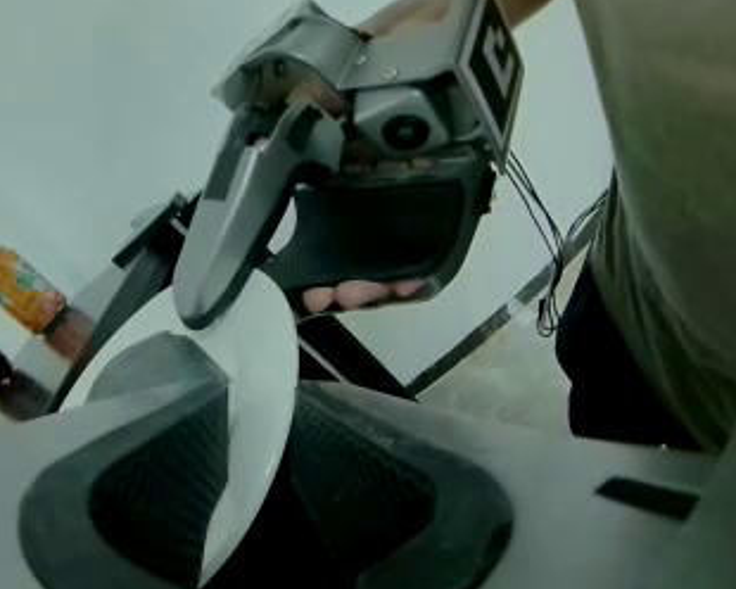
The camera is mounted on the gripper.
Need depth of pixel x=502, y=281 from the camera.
112.0 centimetres

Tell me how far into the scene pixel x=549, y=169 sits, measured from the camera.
97.6 centimetres

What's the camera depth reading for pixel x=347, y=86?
13.4 centimetres

